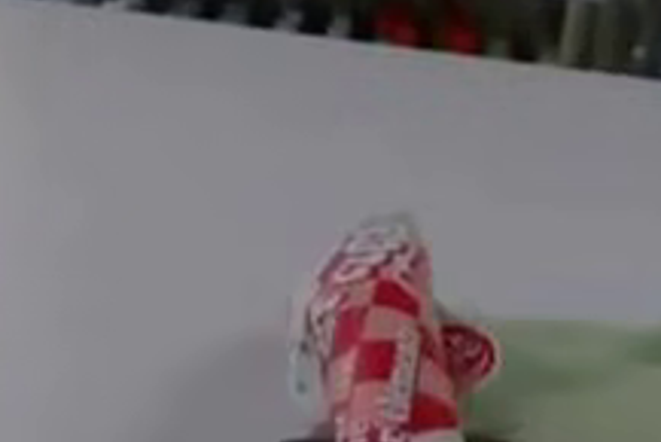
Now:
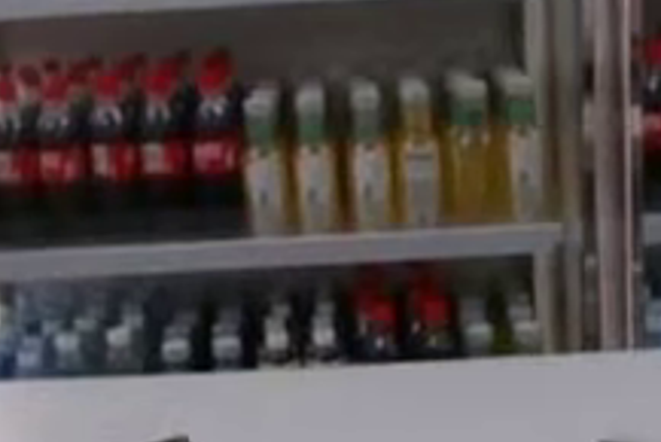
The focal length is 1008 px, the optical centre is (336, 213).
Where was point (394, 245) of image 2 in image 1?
out of view
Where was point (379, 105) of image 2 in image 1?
out of view
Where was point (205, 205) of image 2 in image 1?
out of view
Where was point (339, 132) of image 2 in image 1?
out of view
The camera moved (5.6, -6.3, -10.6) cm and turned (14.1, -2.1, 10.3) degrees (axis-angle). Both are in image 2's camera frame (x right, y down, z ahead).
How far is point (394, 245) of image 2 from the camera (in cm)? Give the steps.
In image 1: out of view, so can't triangulate
Depth ≈ 137.2 cm
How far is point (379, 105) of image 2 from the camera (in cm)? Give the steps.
In image 1: out of view, so can't triangulate
Depth ≈ 139.4 cm
